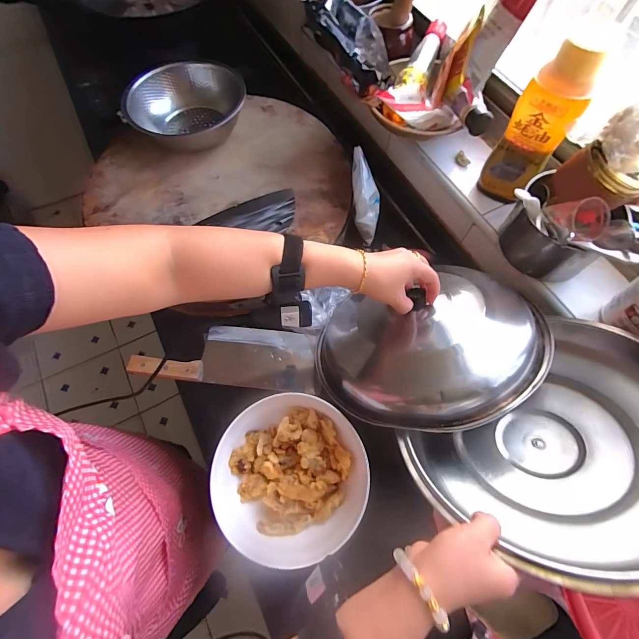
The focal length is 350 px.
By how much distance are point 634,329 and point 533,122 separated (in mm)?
300

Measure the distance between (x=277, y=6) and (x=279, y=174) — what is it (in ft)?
2.324

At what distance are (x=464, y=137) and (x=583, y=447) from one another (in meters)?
0.519

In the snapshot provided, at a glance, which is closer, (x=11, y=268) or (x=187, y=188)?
(x=11, y=268)

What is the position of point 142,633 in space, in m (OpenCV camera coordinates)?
(-0.205, 0.363, 0.403)

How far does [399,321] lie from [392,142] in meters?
0.422

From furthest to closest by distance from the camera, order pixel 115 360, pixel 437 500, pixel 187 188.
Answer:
pixel 115 360
pixel 187 188
pixel 437 500

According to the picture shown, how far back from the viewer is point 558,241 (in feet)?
1.476

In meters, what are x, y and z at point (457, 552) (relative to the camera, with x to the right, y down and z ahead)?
(0.117, 0.197, 0.295)

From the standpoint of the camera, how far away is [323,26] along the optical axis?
47.5 cm

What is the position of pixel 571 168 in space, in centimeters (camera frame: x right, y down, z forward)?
(33.3, -20.0, 46.1)

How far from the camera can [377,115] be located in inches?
23.34

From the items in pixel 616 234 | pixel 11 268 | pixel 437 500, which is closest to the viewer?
pixel 11 268

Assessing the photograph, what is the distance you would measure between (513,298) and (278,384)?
38.4 centimetres

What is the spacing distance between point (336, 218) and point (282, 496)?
0.455 metres

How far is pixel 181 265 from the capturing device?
0.315 metres

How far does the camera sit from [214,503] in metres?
0.421

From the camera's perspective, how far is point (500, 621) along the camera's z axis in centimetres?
44.6

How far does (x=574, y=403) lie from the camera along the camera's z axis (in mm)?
448

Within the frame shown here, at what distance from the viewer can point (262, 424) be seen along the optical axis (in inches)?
20.22

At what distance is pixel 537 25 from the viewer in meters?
0.617

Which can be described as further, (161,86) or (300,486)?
(161,86)

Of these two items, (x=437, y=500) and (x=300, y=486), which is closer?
(x=437, y=500)
